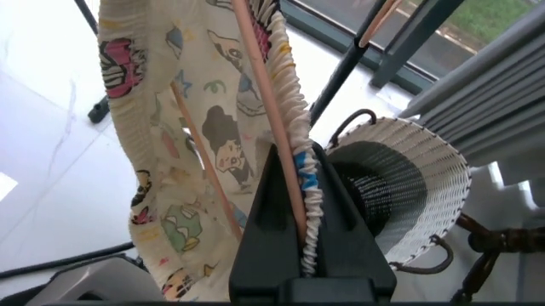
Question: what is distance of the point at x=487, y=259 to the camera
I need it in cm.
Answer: 92.8 cm

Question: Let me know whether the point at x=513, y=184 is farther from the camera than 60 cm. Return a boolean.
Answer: true

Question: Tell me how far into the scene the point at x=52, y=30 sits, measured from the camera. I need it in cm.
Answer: 112.5 cm

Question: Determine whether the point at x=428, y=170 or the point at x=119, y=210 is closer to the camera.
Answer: the point at x=428, y=170

